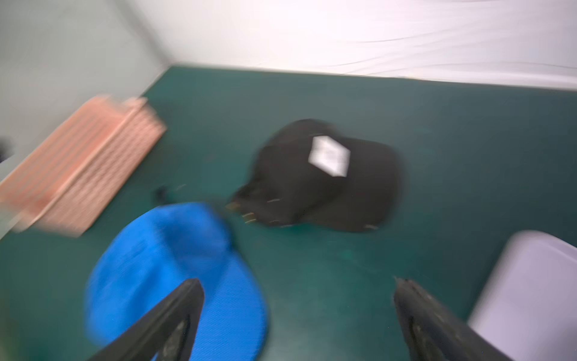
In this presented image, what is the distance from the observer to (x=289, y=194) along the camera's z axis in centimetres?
31.1

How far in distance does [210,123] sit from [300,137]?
1.027ft

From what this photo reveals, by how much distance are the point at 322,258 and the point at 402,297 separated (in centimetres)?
22.5

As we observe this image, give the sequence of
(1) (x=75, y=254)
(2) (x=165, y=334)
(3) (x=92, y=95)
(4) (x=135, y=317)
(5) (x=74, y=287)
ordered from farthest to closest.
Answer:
(3) (x=92, y=95), (1) (x=75, y=254), (5) (x=74, y=287), (4) (x=135, y=317), (2) (x=165, y=334)

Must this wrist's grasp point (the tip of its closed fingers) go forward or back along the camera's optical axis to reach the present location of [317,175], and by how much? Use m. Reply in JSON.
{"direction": "forward", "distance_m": 0.204}

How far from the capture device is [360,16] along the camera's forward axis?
16.70 inches

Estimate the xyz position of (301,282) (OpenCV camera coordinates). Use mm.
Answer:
(9, 144, 292)

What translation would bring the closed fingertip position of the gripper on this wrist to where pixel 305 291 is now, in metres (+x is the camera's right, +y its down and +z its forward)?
(0.013, 0.102, 0.190)

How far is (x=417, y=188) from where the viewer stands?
327 millimetres

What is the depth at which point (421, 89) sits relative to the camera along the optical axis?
436 mm

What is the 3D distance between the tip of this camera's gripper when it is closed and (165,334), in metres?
0.056

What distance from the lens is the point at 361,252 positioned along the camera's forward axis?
295 mm

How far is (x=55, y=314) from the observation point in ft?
1.136

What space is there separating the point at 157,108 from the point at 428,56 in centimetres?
73.0

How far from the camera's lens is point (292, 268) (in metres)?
0.305

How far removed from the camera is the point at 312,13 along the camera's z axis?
0.458m

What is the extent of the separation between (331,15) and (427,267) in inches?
19.10

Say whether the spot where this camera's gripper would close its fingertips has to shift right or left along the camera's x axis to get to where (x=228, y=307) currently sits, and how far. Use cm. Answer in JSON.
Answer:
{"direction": "left", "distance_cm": 9.3}

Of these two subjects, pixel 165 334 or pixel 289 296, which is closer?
pixel 165 334

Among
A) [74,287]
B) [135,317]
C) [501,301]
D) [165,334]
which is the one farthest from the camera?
[74,287]

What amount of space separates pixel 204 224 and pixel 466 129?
1.581 feet

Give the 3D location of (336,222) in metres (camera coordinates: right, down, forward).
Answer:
(0.064, 0.069, 0.318)

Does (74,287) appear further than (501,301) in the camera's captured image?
Yes

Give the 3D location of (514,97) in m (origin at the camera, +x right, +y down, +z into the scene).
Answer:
(0.408, -0.136, 0.378)

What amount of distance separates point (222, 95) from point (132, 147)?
25.8 cm

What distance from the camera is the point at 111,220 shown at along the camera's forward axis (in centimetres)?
42.7

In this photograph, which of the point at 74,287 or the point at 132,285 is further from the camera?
the point at 74,287
